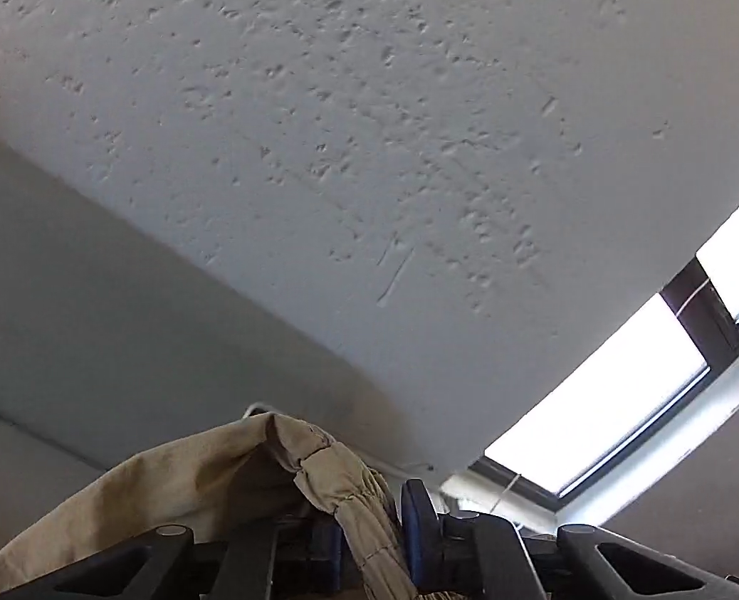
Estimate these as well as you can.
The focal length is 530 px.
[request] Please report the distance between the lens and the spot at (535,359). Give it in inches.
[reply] ~36.7 inches
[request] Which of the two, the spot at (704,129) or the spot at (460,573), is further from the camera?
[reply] The spot at (704,129)
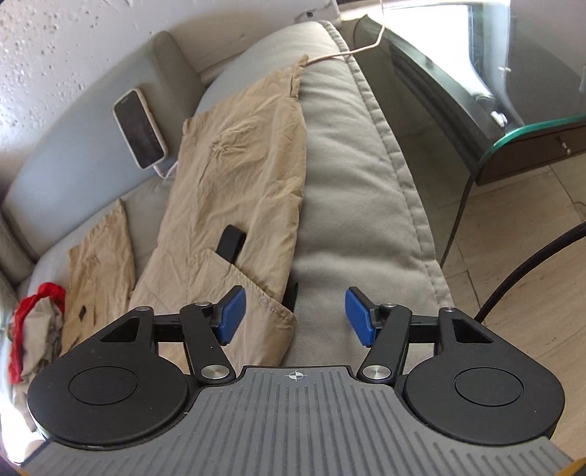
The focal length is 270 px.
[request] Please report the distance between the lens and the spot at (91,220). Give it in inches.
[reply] ~21.7 inches
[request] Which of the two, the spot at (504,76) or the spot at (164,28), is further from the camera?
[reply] The spot at (164,28)
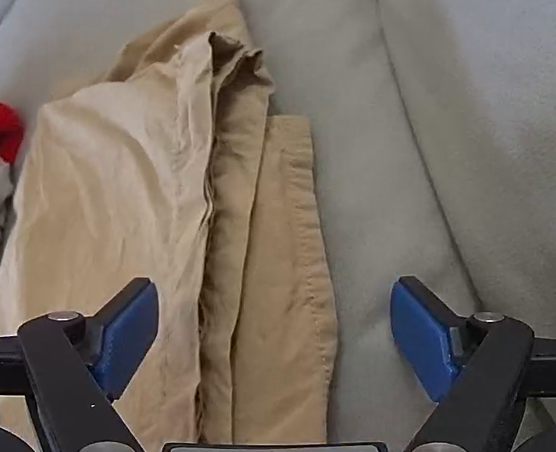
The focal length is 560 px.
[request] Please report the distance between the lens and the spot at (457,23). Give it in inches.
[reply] ~5.7 inches
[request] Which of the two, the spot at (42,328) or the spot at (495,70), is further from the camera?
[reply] The spot at (495,70)
